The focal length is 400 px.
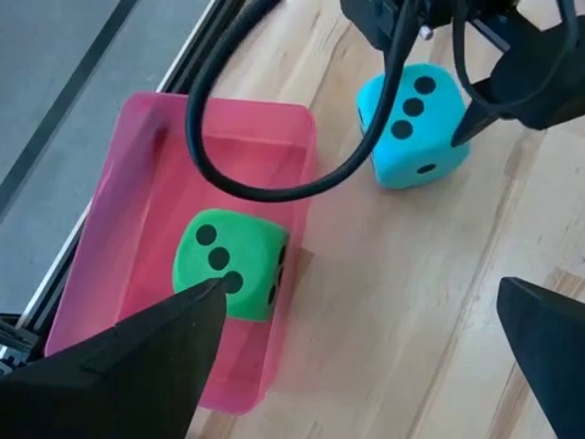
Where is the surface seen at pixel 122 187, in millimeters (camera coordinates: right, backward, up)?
(-163, -397, 31)

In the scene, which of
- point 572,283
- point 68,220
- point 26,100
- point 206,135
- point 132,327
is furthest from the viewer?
point 26,100

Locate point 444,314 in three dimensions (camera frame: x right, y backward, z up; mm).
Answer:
(134, -337, -84)

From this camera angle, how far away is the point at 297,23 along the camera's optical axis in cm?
44.7

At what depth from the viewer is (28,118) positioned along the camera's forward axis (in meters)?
1.669

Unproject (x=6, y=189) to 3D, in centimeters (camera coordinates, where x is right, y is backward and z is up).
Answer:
(-108.5, -159.9, 11.3)

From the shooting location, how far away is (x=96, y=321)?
15.35 inches

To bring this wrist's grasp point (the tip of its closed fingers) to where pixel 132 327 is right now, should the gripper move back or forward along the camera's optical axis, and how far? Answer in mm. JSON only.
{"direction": "back", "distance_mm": 30}

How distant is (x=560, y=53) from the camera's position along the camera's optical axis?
0.174 meters

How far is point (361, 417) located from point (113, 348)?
0.315 m

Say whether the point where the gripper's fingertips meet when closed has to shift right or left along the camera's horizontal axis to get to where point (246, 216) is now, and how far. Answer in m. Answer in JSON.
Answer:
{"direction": "left", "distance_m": 0.055}

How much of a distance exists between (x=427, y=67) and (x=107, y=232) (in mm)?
324

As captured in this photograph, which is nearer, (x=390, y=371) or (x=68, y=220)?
(x=390, y=371)

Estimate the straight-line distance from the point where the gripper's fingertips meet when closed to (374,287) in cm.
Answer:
25.9

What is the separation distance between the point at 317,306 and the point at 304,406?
0.087 meters

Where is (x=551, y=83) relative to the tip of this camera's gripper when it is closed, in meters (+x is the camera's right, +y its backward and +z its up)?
(0.099, -0.064, 0.083)

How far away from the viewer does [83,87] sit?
165.0 cm

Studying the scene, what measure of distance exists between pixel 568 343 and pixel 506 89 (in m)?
0.154

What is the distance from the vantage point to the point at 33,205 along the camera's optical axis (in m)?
1.554

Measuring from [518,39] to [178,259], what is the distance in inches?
10.64

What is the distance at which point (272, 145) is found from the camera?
41.3 cm

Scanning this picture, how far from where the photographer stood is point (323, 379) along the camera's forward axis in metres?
0.348

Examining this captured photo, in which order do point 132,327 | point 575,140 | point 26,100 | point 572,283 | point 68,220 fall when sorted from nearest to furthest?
1. point 132,327
2. point 572,283
3. point 575,140
4. point 68,220
5. point 26,100

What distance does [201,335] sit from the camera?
3.65 inches

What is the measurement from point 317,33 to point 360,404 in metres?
0.382

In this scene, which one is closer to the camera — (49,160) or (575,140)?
(575,140)

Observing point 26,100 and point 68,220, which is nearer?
point 68,220
